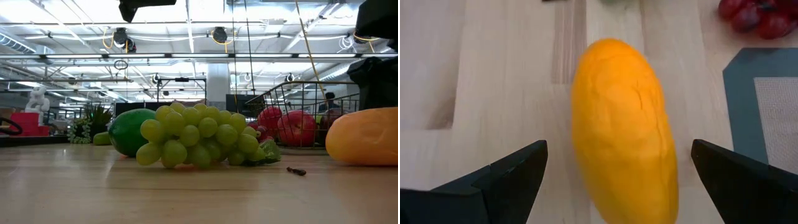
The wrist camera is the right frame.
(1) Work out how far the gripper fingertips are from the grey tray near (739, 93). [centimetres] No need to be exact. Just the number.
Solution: 11
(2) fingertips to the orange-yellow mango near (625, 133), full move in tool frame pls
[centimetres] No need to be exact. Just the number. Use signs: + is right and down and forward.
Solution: 0, -2, -2
